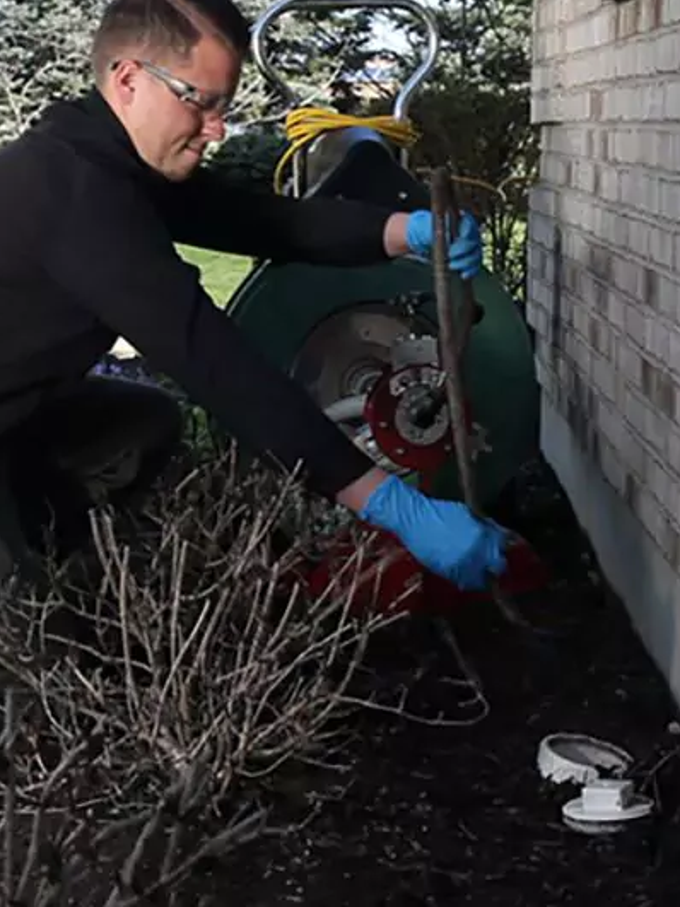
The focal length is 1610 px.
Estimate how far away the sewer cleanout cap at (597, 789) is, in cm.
336.1
